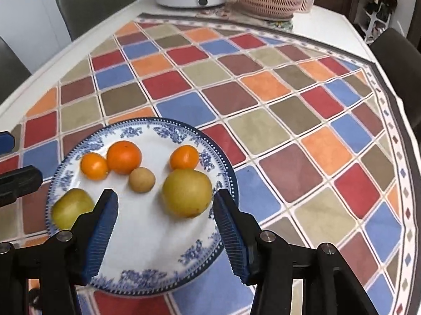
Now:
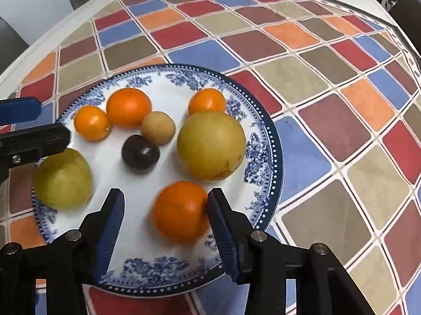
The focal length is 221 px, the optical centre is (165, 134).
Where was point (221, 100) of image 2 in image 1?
[196, 154]
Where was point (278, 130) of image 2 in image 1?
[238, 180]
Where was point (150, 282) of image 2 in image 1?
[140, 286]
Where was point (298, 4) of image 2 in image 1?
[277, 50]
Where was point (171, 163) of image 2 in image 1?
[157, 202]
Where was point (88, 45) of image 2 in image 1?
[86, 85]
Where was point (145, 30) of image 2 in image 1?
[137, 76]
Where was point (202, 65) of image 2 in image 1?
[183, 120]
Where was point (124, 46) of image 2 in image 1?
[118, 92]
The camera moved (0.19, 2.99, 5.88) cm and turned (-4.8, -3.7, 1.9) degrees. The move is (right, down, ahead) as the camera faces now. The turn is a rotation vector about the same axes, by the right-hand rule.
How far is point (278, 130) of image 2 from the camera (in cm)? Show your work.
In image 1: (238, 180)
Lens distortion: too large to triangulate
Depth by eye ≈ 17.7 cm
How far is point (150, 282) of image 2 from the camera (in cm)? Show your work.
In image 1: (140, 286)
Lens distortion: too large to triangulate
Depth by eye ≈ 11.7 cm
